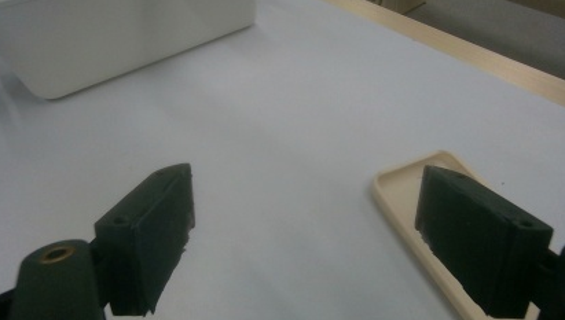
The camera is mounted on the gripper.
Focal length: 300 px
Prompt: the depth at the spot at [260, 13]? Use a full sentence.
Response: The estimated depth of the spot at [260, 13] from the camera is 0.395 m.

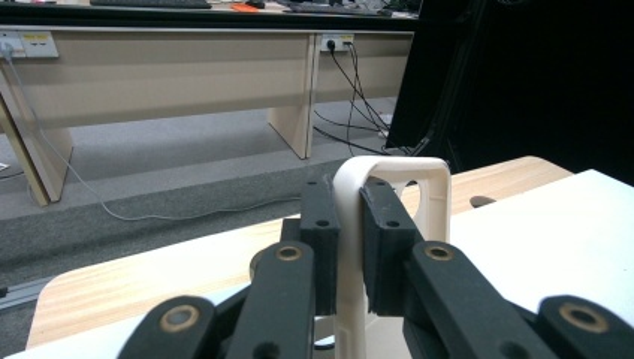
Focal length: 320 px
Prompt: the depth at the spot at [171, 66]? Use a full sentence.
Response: The estimated depth of the spot at [171, 66] from the camera is 1.295 m.

